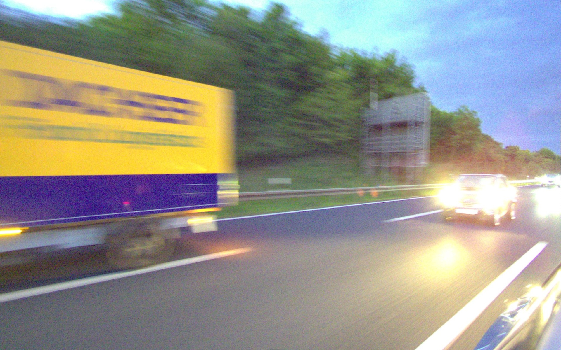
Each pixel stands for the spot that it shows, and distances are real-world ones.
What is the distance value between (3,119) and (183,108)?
7.35 feet

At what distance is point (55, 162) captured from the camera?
372 centimetres

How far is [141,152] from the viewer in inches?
174

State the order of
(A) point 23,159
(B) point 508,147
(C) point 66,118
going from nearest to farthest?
(A) point 23,159
(C) point 66,118
(B) point 508,147

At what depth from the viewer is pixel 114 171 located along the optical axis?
4.19 metres

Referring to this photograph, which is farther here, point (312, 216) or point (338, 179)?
point (338, 179)

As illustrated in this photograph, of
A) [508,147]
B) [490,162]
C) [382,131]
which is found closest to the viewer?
[382,131]

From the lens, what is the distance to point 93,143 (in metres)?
4.02

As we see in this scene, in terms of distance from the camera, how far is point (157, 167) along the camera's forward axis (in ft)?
15.0

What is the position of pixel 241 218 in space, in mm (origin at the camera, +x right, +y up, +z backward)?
(-1129, -1470, -9348)

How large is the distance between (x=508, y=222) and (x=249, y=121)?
48.9 ft

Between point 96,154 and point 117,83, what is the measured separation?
104 centimetres

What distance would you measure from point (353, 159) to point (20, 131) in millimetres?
25923

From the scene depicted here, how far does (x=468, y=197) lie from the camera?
8952mm

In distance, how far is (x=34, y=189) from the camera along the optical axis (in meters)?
3.57

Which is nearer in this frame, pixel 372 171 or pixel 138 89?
pixel 138 89

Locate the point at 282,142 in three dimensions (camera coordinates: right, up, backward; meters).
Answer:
(0.42, 1.90, -19.74)

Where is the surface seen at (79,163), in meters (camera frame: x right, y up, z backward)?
(-2.65, 0.11, -3.90)

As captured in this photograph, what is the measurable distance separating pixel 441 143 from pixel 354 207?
124 feet

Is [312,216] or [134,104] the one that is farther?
[312,216]

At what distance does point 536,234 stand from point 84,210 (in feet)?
31.1

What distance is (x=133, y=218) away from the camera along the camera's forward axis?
476 centimetres

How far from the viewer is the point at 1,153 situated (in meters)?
3.42
